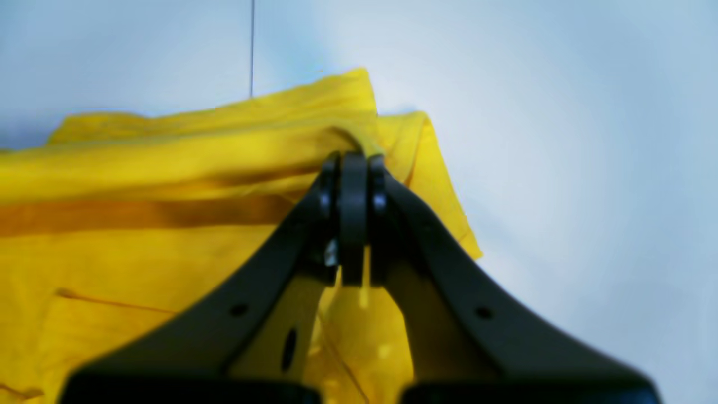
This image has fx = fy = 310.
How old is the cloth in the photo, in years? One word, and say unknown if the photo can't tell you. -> Unknown
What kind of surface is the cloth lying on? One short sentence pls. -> It's on a smooth, pale blue-grey surface.
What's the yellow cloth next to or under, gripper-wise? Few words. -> Under the black gripper fingers
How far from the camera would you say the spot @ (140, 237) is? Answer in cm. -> roughly 17.7 centimetres
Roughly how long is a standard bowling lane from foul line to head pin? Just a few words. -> About 18 metres (60 feet)
